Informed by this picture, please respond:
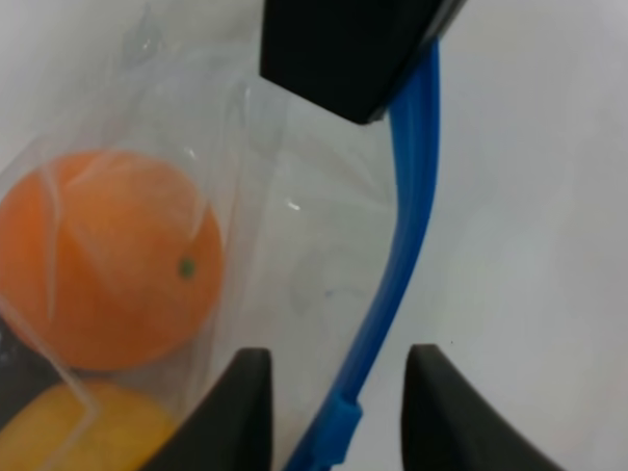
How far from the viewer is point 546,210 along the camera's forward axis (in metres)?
0.221

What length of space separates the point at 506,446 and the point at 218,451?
39mm

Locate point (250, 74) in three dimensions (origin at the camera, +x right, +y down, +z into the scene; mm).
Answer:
(-28, -70, 275)

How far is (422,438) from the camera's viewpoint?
110 mm

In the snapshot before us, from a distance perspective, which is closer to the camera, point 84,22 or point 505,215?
point 505,215

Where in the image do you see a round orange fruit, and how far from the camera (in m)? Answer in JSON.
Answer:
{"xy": [104, 260], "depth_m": 0.246}

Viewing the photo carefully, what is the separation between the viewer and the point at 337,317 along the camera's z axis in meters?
0.240

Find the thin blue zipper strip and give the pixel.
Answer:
[413,215]

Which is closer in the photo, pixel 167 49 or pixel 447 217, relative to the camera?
pixel 447 217

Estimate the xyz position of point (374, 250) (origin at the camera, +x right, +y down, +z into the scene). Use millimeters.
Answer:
(24, 6, 243)

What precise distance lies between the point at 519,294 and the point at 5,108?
24.5 cm

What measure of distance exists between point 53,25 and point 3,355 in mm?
155

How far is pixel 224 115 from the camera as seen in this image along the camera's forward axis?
0.274m

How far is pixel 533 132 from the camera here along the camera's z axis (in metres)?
0.228

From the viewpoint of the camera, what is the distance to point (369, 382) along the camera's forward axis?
0.744ft

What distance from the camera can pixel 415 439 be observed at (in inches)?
4.55

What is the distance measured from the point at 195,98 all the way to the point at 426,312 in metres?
0.139

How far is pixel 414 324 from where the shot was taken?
226 mm

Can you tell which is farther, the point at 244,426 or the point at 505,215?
the point at 505,215
